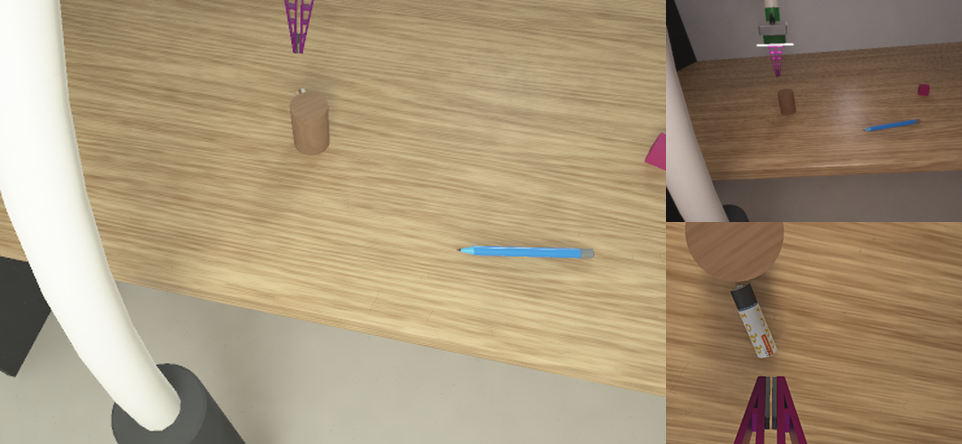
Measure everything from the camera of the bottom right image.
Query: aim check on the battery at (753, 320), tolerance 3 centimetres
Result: Yep
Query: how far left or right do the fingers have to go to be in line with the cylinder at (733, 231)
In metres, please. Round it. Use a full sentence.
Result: Lining my fingers up with the cylinder at (733, 231) takes a sideways move of 0.02 metres left.
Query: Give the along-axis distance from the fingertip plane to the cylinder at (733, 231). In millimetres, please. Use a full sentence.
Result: Projected onto the approach axis, the distance from the fingertips to the cylinder at (733, 231) comes to 41 millimetres.
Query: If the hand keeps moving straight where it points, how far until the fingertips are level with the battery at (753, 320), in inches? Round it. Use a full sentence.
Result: In the gripper's forward direction, the gap from the tips to the battery at (753, 320) measures 3 inches.
